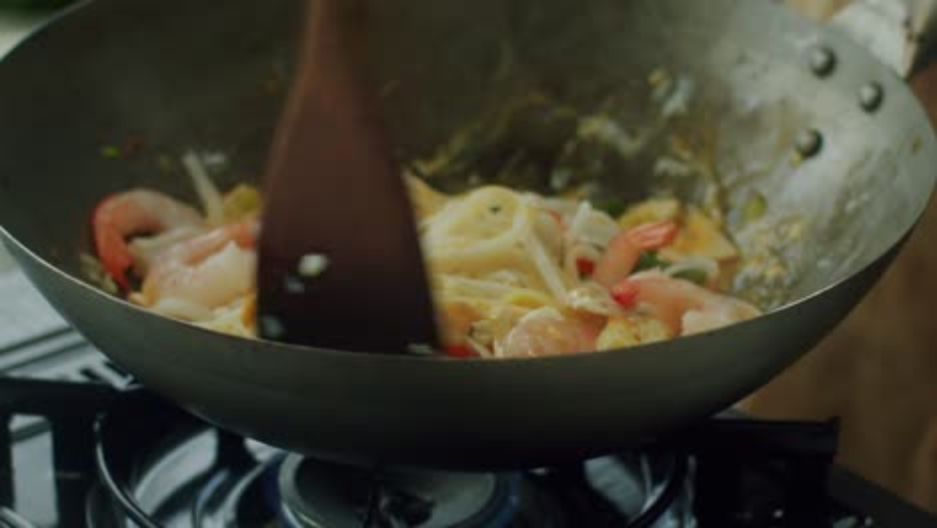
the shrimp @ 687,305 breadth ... 1.9 centimetres
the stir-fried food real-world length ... 24.4 centimetres
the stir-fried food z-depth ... 77.2 centimetres
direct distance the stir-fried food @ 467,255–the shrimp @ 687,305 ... 9.3 centimetres
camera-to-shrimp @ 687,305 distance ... 72.4 centimetres
